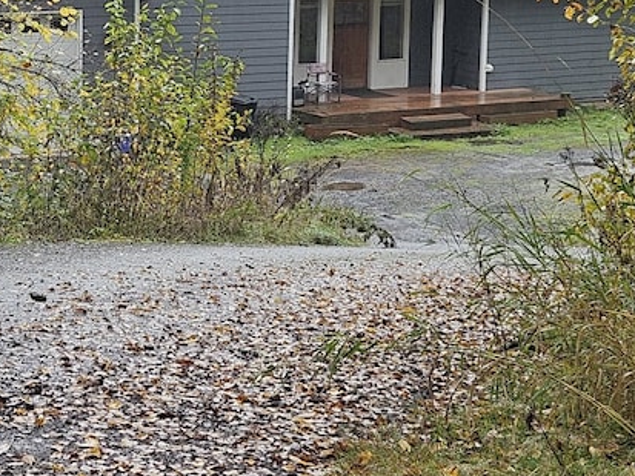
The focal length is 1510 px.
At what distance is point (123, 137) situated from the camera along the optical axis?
1289cm

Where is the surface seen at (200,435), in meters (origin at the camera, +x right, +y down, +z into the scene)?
(-0.52, 0.88, 6.78)

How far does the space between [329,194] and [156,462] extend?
46.9ft

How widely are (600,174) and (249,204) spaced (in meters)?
6.12

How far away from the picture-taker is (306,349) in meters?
8.39

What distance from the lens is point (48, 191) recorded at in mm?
12952

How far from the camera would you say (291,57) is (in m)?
26.2

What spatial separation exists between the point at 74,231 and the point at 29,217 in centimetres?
41

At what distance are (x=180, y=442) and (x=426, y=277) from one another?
4.65 metres

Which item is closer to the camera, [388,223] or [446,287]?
[446,287]

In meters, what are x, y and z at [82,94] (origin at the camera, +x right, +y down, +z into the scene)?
(-2.04, -1.25, 12.97)

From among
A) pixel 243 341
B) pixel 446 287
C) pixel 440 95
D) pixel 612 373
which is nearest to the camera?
pixel 612 373

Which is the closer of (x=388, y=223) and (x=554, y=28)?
(x=388, y=223)

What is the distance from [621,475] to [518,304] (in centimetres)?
206

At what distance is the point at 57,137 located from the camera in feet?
42.1

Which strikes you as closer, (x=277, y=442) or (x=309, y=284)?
(x=277, y=442)

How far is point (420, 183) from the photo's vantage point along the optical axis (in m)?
22.1

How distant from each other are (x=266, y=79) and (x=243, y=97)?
0.58m

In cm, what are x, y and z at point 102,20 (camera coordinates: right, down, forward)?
(-350, -354, 2430)

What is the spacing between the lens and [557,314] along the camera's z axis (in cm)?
717

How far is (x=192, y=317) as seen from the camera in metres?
8.99

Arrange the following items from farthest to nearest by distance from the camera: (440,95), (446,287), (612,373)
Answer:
1. (440,95)
2. (446,287)
3. (612,373)

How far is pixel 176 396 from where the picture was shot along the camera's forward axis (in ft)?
24.0
